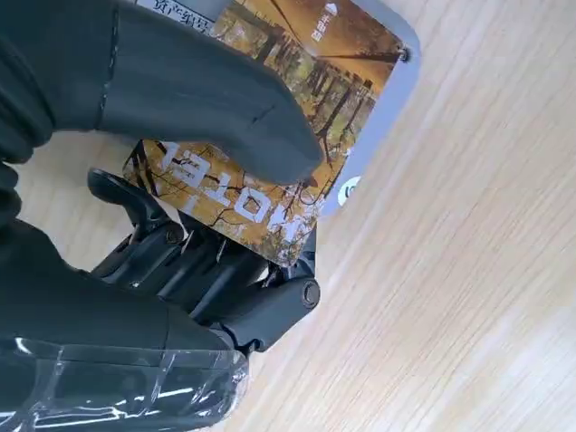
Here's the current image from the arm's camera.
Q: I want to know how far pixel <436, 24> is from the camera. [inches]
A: About 6.5 inches
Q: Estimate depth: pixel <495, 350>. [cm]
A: About 25.0 centimeters
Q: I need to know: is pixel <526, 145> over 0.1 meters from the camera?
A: Yes
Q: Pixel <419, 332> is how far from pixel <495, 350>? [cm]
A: About 6.1 centimeters
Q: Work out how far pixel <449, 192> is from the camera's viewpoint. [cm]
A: About 19.9 centimeters
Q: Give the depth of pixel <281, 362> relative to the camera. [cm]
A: About 22.0 centimeters
